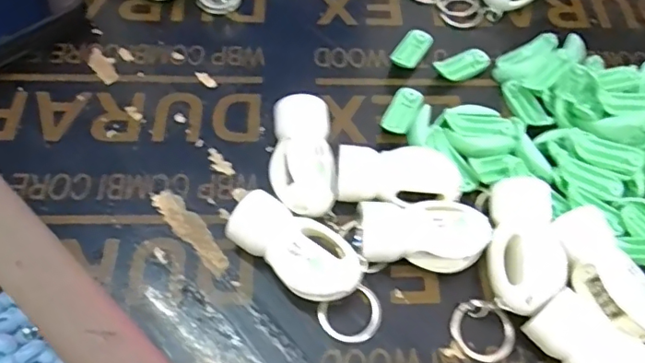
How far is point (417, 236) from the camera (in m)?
0.265
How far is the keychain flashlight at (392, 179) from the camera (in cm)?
29.6
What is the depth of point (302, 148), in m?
0.285
